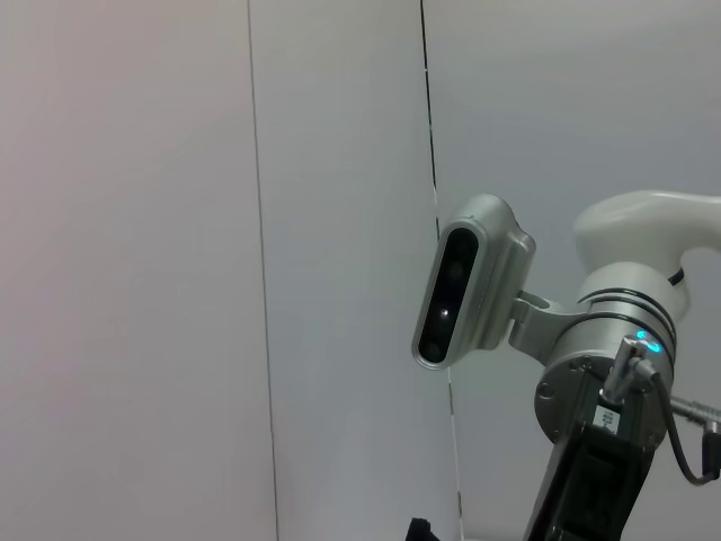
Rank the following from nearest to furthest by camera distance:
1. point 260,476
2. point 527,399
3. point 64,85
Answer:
point 64,85 → point 260,476 → point 527,399

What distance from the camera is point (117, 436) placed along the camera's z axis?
0.475m

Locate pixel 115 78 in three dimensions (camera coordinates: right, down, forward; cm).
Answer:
(-17.1, -14.1, 49.8)

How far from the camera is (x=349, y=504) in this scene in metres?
0.726

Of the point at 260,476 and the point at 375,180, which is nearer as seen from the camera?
the point at 260,476

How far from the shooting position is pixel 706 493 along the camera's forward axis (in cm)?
81.9

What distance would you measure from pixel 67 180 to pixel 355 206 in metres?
0.377

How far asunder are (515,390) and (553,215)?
237 millimetres

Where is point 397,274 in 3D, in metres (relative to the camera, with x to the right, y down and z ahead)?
(0.055, 0.001, 0.858)

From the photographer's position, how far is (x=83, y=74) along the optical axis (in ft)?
1.557

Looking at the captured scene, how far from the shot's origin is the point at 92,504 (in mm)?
454

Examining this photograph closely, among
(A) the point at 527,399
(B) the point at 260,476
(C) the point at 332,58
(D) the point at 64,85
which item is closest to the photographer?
(D) the point at 64,85

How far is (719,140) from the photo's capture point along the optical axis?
31.36 inches

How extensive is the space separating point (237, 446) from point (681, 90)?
64.7 cm

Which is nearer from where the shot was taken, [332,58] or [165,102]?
[165,102]

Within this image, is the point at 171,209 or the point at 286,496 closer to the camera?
the point at 171,209

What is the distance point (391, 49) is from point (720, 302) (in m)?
0.505

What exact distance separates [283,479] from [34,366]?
0.912ft

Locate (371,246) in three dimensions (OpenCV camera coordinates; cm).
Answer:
(2.1, -3.2, 80.5)

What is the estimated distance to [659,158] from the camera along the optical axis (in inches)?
32.55

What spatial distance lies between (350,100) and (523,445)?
502 mm

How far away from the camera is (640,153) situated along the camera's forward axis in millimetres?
836

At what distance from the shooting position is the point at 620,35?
84.7 centimetres
